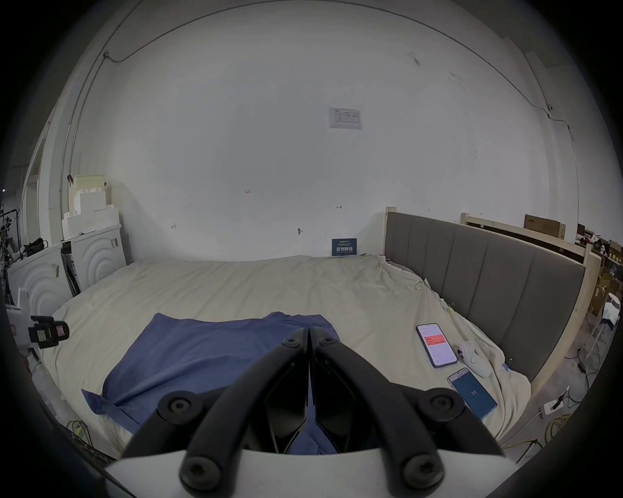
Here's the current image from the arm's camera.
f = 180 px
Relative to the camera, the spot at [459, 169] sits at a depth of 45.3 in.
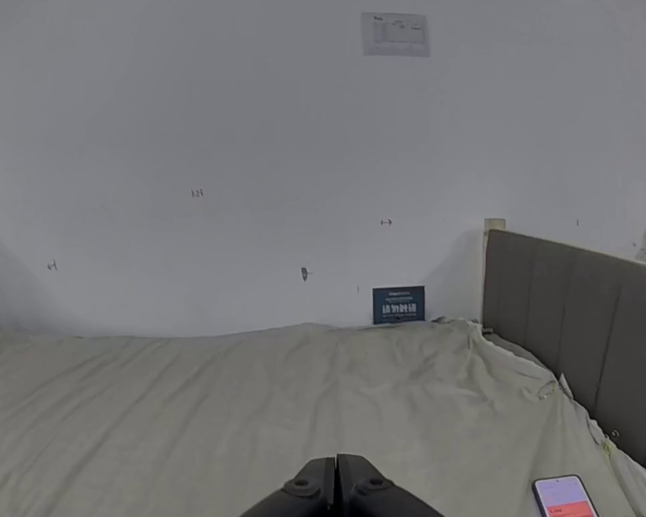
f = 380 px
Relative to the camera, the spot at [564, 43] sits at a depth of 43.3 in.
